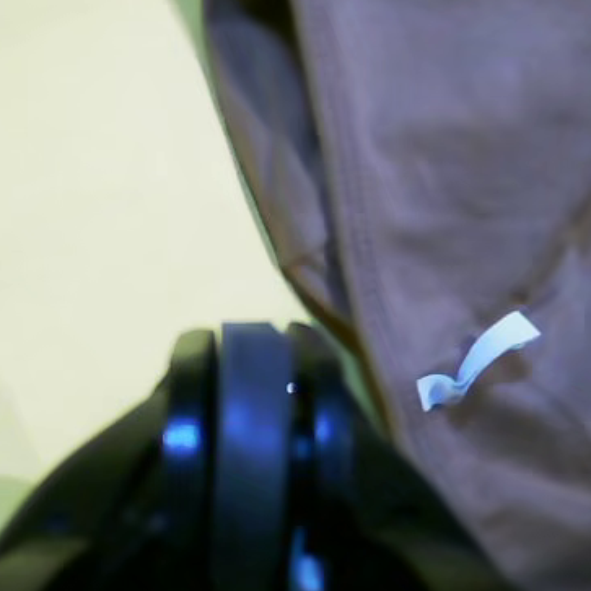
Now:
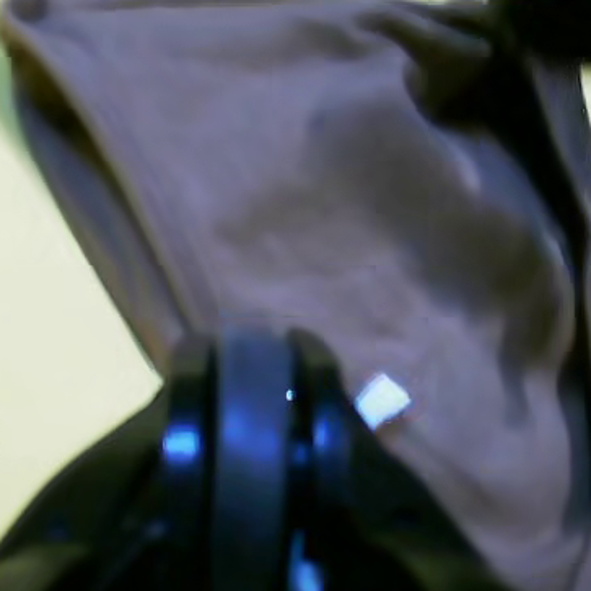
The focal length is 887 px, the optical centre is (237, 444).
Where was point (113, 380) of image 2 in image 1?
hidden
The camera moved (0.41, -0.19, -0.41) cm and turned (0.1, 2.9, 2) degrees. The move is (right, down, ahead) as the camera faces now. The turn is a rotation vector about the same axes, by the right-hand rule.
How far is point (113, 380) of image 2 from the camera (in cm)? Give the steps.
In image 1: hidden, so can't triangulate
Estimated depth ≈ 20.3 cm
